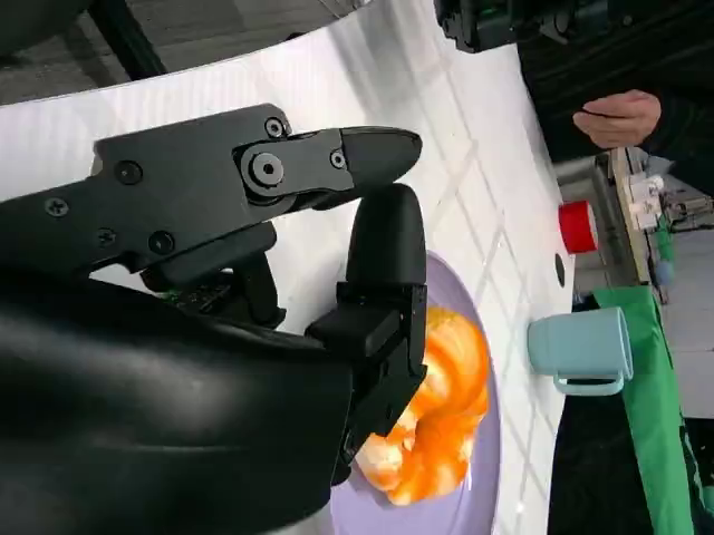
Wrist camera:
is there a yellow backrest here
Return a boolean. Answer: False
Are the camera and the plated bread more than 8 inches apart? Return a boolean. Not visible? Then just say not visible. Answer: True.
